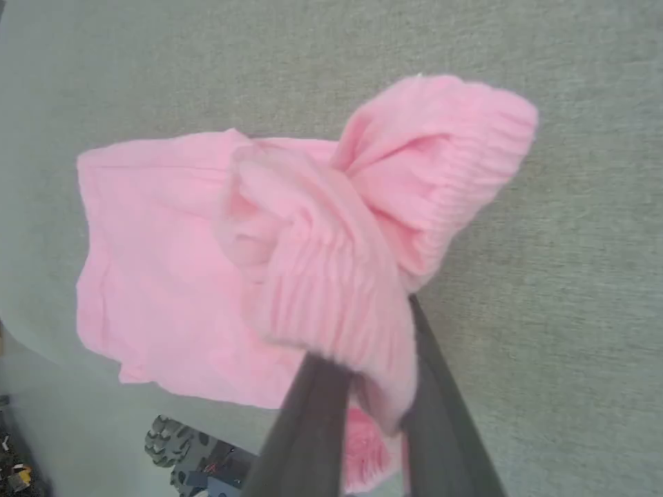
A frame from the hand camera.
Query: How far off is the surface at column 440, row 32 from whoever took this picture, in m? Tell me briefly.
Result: Measured from the camera, the surface at column 440, row 32 is 0.141 m away.
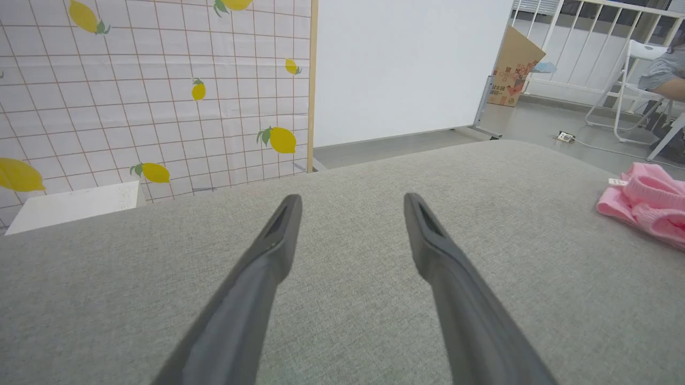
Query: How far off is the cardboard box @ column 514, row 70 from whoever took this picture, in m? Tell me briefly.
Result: Measured from the camera, the cardboard box @ column 514, row 70 is 2.095 m away.
